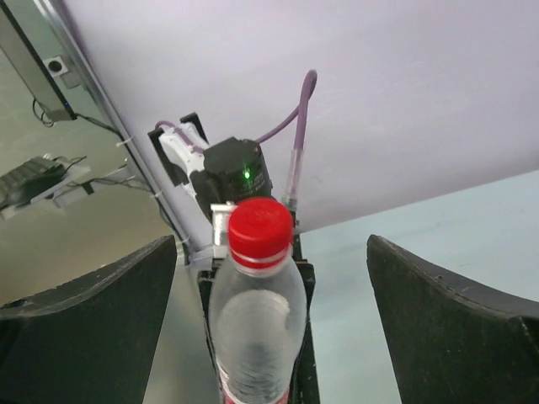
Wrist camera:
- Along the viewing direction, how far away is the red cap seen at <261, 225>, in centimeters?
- Approximately 15.4 centimetres.
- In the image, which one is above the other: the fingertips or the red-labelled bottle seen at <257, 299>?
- In the image, the fingertips are above the red-labelled bottle seen at <257, 299>.
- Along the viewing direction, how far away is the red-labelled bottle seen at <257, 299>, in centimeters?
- Approximately 17.7 centimetres.
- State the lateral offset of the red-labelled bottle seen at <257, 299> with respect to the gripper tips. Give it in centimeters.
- Probably 0.7 centimetres left.
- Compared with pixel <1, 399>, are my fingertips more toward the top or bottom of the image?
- The fingertips are closer to the top edge than pixel <1, 399>.
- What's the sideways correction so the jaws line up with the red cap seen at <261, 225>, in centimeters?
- Around 0.4 centimetres left.
